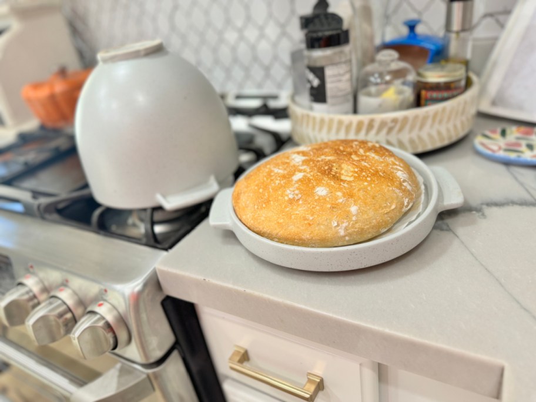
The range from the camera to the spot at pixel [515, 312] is 24.1 in.
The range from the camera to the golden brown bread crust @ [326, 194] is 27.5 in.
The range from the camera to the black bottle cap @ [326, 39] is 34.0 in.
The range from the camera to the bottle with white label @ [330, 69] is 34.9 in.
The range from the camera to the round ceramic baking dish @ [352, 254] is 26.3 in.
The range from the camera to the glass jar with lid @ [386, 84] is 36.4 in.
